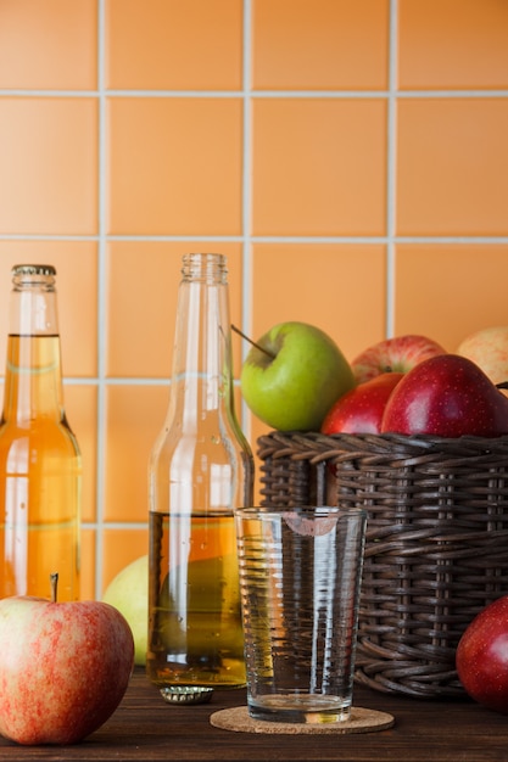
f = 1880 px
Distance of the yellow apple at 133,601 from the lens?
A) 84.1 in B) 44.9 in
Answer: B) 44.9 in
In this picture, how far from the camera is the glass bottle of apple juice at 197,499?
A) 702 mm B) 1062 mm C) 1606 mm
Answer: B) 1062 mm
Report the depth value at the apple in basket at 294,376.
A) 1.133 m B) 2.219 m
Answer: A) 1.133 m
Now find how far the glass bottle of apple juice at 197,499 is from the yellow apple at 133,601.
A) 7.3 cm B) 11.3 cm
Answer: B) 11.3 cm
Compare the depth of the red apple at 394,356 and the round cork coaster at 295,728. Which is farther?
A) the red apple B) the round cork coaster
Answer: A) the red apple
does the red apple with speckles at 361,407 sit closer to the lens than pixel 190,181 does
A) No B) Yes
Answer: B) Yes
